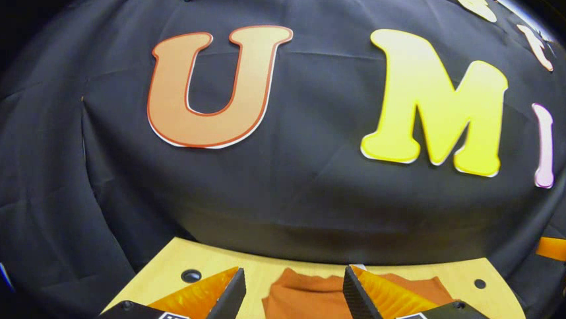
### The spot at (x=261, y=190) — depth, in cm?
36.9 cm

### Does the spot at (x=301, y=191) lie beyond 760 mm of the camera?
no

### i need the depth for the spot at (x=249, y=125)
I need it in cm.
34.1 cm

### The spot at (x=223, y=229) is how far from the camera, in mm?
444 mm

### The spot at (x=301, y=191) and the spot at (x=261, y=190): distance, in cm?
7.2 cm

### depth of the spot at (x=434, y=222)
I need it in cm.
32.0 cm

